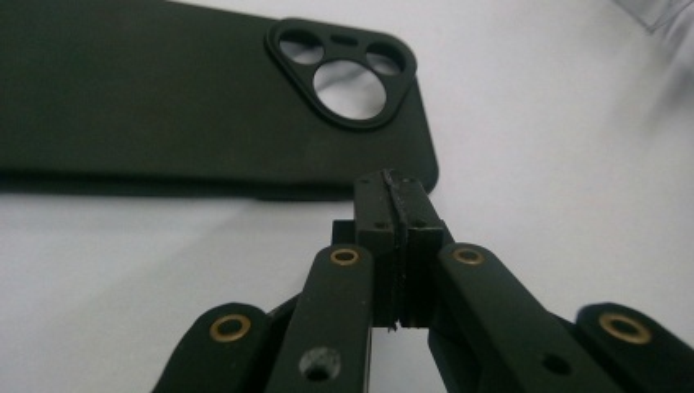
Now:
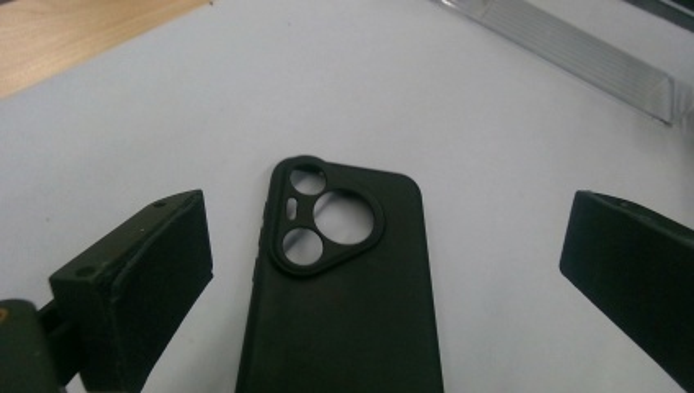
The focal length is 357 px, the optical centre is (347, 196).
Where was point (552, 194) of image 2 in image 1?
[478, 41]
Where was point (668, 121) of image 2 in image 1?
[651, 28]
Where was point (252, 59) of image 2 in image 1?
out of view
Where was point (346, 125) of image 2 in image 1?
out of view
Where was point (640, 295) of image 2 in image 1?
on the gripper
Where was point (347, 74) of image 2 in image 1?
out of view
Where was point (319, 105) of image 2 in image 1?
out of view
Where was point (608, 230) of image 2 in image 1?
on the gripper
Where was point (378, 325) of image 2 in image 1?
[189, 57]
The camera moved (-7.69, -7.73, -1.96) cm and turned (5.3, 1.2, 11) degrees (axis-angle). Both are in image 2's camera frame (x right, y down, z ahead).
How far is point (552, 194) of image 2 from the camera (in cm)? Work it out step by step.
In image 1: (478, 41)
Lens distortion: small
Without the rotation = (478, 41) rotated by (-5.3, -1.2, -11) degrees = (438, 59)
Disparity in y = 59 - 194 = -135 px
Pixels from centre = 59 - 196 = -137 px
Depth = (focal length · move down - pixels from centre · move ahead) / disparity = (357 · (-7.73) - (-137) · (-1.96)) / (-135) = (-2759.61 - 268.52) / (-135) = -3028.13 / (-135) = 22.4 cm
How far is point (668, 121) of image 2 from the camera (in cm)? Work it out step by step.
In image 1: (651, 28)
Lens distortion: small
Without the rotation = (651, 28) rotated by (-5.3, -1.2, -11) degrees = (593, 19)
Disparity in y = 19 - 121 = -102 px
Pixels from centre = 19 - 196 = -177 px
Depth = (focal length · move down - pixels from centre · move ahead) / disparity = (357 · (-7.73) - (-177) · (-1.96)) / (-102) = (-2759.61 - 346.92) / (-102) = -3106.53 / (-102) = 30.5 cm
